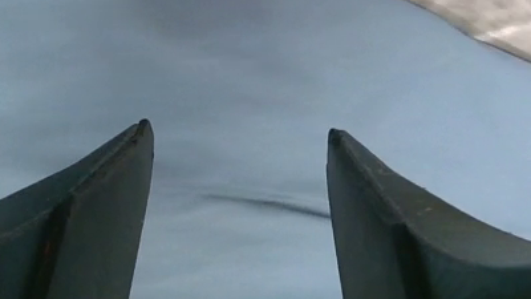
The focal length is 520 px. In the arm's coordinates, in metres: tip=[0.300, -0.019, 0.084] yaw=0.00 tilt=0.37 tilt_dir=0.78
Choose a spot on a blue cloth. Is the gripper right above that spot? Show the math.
Blue cloth: at (56, 3)
Spot straight below the gripper: (197, 18)
Gap right in the image ≈ -0.051 m
Gap up in the image ≈ 0.014 m
Image right, in the arm's axes = (cos(yaw), sin(yaw)) = (cos(0.00), sin(0.00)) = (1.000, 0.000)
Image up, in the arm's axes = (-sin(yaw), cos(yaw)) = (0.000, 1.000)
Move = gap right × image right + gap up × image up = -0.051 × (1.000, 0.000) + 0.014 × (0.000, 1.000) = (-0.051, 0.014) m
Target = tip + move = (0.300, -0.019) + (-0.051, 0.014) = (0.249, -0.005) m
Length of the move = √((-0.051)² + 0.014²) = 0.053 m
Lined up (within 0.02 m)? 0.053 ≥ 0.02, so no
